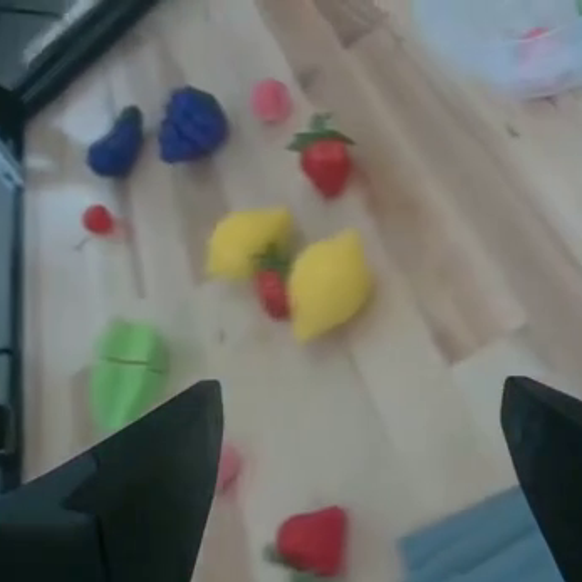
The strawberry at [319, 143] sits 343 mm from the camera.
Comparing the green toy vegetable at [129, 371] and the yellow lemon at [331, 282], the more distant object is the green toy vegetable.
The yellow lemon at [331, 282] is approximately 45 mm in width.
